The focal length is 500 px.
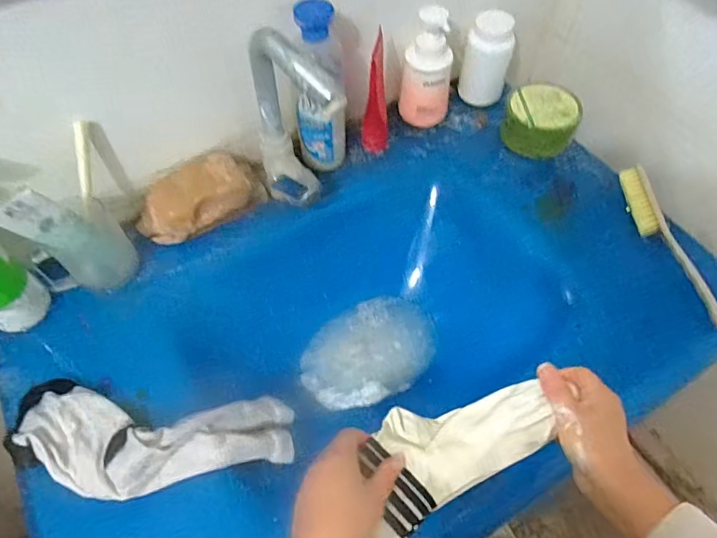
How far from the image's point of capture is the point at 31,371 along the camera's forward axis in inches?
21.65

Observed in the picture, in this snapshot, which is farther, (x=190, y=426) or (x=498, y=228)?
(x=498, y=228)

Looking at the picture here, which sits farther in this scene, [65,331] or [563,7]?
[563,7]

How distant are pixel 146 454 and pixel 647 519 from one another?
16.22 inches

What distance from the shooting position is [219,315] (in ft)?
2.06

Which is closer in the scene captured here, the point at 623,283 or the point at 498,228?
the point at 623,283

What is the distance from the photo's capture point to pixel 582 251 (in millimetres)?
630

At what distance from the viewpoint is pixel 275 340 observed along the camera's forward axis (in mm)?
660

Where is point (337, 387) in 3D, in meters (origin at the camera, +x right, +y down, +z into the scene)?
(-0.027, 0.154, 0.654)

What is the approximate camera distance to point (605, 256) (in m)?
0.62

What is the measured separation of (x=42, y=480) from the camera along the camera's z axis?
0.47 metres

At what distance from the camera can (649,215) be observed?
1.976 ft

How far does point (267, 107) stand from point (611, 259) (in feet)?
1.46

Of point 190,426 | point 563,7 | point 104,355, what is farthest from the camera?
point 563,7

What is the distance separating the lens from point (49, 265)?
21.79 inches

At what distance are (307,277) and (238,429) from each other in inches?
9.45

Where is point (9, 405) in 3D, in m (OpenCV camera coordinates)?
(-0.362, 0.142, 0.519)

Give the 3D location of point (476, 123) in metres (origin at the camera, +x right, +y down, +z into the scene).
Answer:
(0.170, -0.210, 0.727)

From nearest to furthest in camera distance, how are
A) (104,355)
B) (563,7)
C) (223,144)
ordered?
1. (104,355)
2. (223,144)
3. (563,7)

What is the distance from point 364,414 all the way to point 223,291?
240 millimetres

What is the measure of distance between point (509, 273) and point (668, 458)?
0.64 metres

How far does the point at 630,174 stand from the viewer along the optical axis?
2.069ft

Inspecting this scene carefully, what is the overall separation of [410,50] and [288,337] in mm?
407
